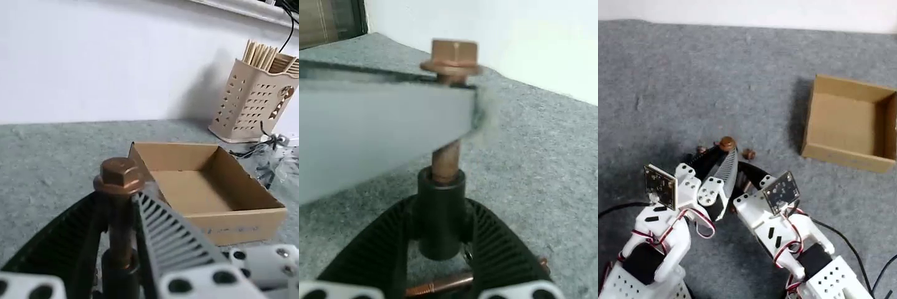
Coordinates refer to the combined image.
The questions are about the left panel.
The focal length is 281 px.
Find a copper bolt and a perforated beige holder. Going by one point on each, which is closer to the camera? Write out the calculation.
Copper bolt: pixel (118, 177), depth ≈ 11.1 cm
Perforated beige holder: pixel (261, 93), depth ≈ 55.9 cm
Compare the depths: 11.1 < 55.9
Closer to the camera: copper bolt
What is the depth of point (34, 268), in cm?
8.1
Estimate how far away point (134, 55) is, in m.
0.506
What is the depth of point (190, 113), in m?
0.655
